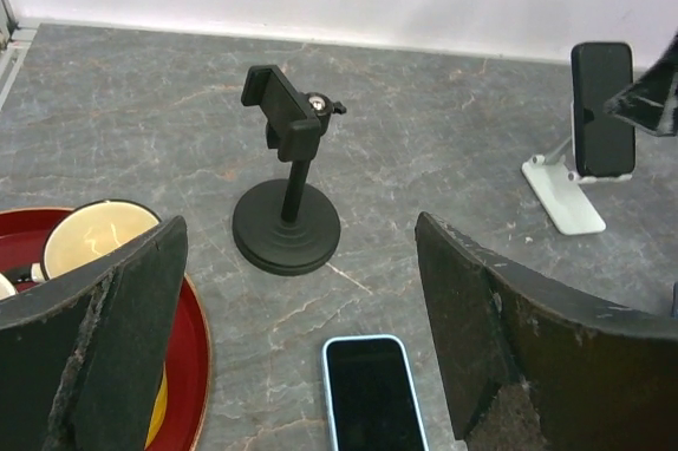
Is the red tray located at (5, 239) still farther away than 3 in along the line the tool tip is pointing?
yes
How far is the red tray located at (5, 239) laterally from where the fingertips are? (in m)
left by 0.28 m
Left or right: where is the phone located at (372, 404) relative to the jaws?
right
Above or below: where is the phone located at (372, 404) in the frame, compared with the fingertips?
below
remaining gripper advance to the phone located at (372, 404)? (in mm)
approx. 11 mm
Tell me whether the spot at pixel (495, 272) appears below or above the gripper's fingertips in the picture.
below
